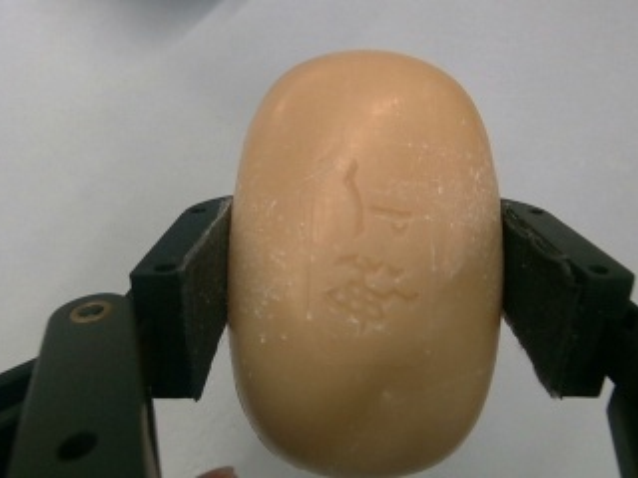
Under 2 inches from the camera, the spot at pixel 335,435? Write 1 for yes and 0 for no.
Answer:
0
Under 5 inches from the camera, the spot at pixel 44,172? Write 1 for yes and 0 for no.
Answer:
0
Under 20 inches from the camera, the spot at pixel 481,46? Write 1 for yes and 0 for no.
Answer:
1
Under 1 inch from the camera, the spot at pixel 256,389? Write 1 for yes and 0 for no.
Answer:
0
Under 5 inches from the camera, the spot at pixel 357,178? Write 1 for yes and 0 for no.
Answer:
1
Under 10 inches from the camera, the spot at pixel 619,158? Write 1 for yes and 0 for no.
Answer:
1
